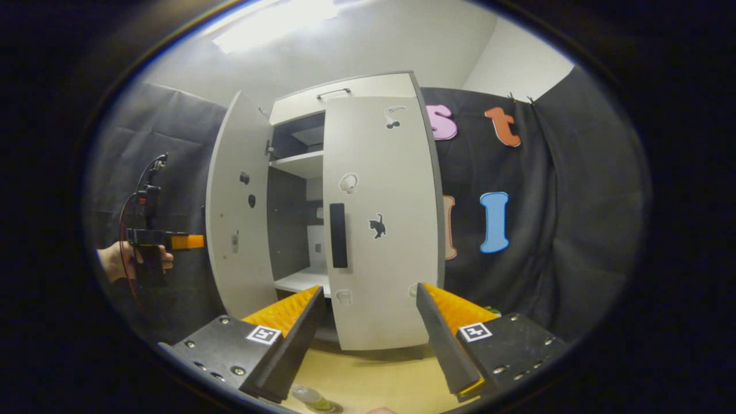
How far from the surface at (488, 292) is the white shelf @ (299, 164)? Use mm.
1116 millimeters
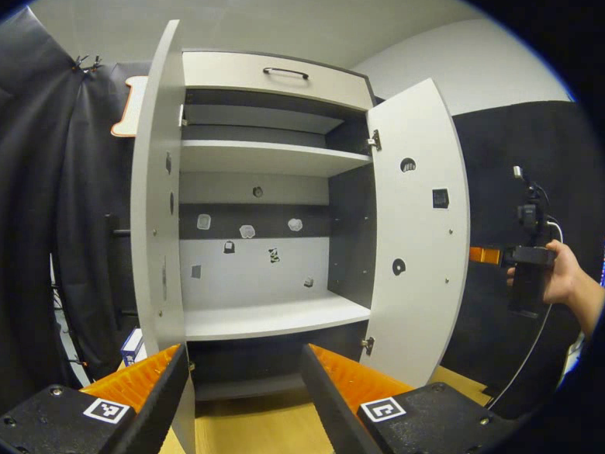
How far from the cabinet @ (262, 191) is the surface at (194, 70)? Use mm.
447 millimeters
